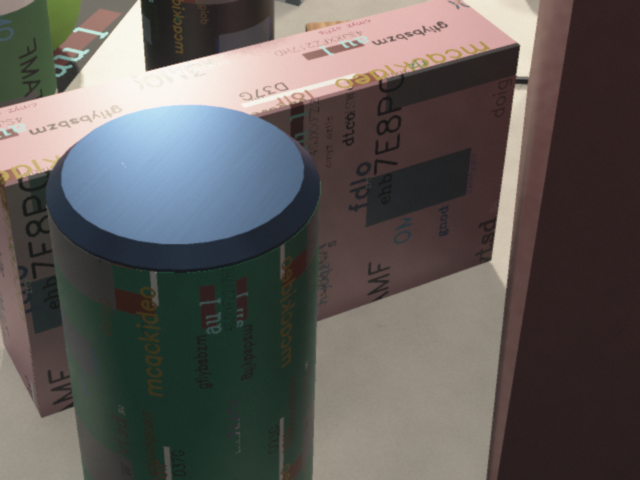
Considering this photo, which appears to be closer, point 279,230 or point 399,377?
point 279,230

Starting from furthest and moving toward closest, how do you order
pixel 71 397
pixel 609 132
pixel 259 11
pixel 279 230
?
1. pixel 259 11
2. pixel 71 397
3. pixel 279 230
4. pixel 609 132

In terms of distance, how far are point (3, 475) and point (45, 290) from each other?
0.06 metres

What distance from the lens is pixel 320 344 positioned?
1.444 feet

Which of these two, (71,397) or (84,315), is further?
(71,397)

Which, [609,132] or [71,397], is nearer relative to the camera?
[609,132]

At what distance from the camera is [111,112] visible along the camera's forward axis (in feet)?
1.25

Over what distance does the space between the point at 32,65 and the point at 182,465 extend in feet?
0.78

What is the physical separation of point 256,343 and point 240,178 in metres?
0.04

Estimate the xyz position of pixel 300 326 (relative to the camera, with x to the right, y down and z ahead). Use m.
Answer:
(-0.005, 0.021, 0.318)

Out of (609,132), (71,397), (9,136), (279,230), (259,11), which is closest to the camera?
(609,132)

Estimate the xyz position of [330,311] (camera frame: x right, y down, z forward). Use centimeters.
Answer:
(0.4, 2.5, 44.8)

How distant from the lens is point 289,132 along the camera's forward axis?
0.39 m

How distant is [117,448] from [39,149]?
0.09 meters

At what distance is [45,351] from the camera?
39.4 centimetres

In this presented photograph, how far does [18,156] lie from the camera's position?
0.36 meters

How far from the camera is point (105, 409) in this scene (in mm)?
322

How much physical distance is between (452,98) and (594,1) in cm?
20.2

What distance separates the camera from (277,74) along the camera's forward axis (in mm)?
401

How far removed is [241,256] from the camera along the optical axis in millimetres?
289

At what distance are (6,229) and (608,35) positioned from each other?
0.21m

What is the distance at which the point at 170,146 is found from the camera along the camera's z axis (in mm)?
316

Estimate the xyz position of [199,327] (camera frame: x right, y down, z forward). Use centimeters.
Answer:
(-2.8, 2.0, 29.7)
